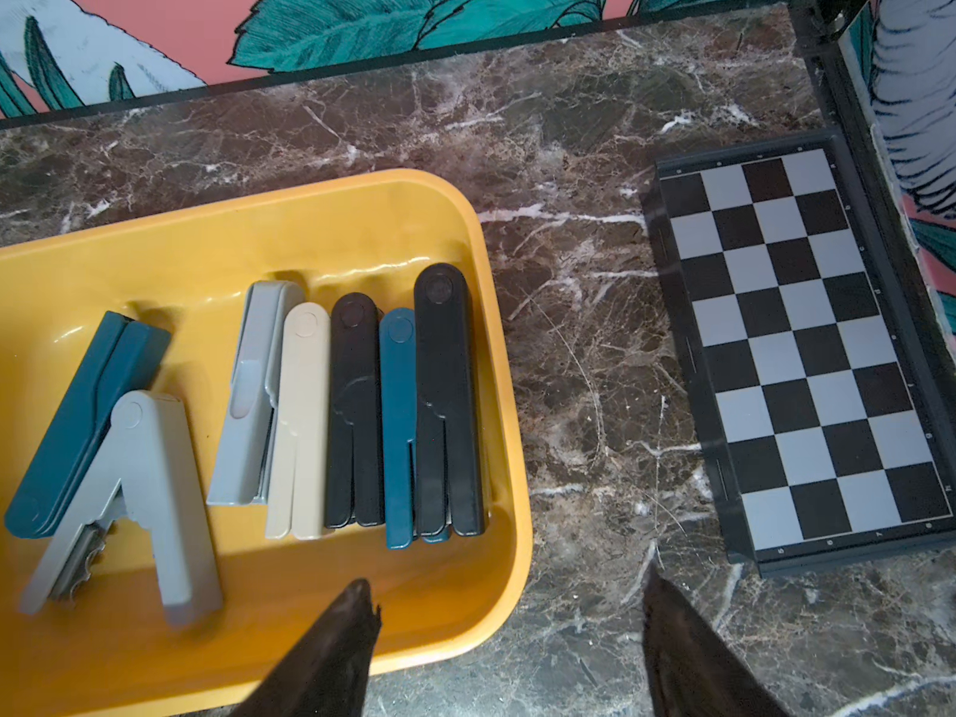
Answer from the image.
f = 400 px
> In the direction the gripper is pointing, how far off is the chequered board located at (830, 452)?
That'd be 0.127m.
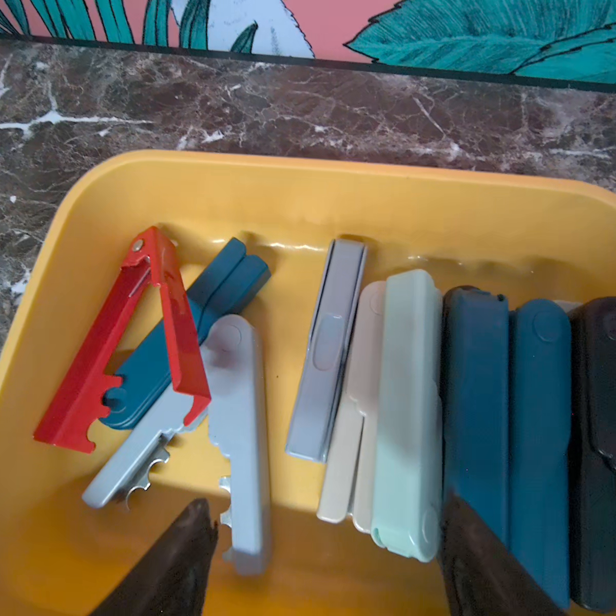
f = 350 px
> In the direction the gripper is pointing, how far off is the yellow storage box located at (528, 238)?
That'd be 0.167m.
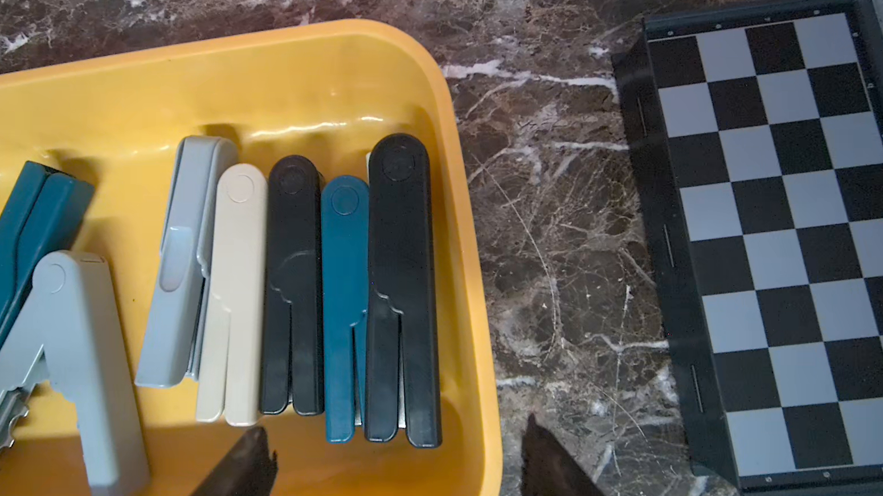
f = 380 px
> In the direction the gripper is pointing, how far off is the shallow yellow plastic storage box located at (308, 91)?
That'd be 0.182m.
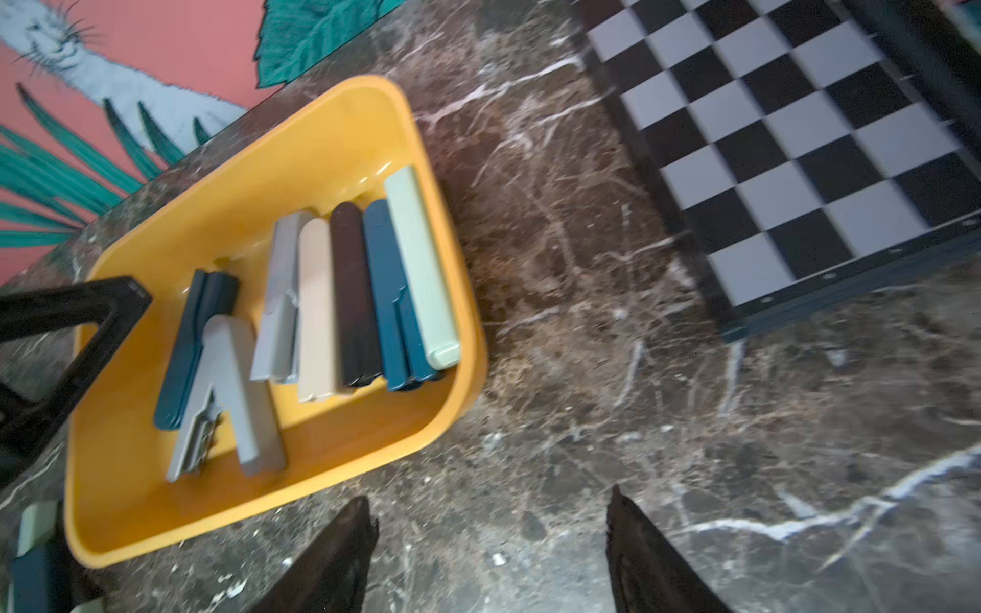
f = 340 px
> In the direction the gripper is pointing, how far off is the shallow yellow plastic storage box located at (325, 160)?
That'd be 0.253m.
